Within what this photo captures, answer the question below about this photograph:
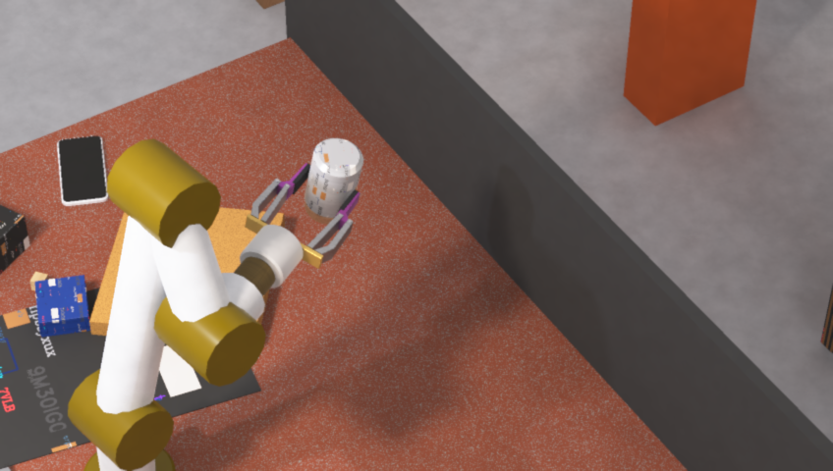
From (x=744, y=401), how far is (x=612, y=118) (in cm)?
210.1

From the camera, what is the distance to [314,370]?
301.5cm

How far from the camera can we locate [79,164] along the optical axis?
329.4cm

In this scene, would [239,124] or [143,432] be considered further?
[239,124]

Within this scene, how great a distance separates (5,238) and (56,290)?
0.387ft

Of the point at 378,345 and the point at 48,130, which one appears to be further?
the point at 48,130

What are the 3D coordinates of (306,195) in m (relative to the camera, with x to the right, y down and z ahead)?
(-0.143, -0.052, 2.812)

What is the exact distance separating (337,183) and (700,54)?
80.11 inches

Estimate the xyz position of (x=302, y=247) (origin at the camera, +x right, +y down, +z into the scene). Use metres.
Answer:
(-0.144, 0.015, 2.716)

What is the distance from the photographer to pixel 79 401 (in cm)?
274.2

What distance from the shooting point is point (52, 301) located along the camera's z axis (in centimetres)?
306.0

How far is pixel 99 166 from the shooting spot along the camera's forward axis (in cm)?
329.2

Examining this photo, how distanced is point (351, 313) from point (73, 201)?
476 mm

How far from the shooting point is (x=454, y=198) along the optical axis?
3.205 m

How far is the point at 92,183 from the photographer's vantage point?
3.264 meters

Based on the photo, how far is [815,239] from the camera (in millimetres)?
4473

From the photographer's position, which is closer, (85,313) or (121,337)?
(121,337)
